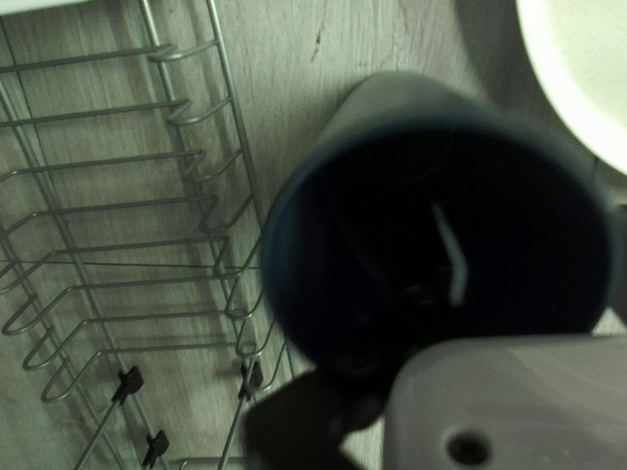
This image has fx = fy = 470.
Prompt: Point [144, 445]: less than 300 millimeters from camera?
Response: no

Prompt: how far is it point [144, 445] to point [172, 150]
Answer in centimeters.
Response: 25.9 centimeters

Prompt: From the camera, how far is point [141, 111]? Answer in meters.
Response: 0.259 meters

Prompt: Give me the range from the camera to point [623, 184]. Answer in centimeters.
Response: 24.9 centimeters

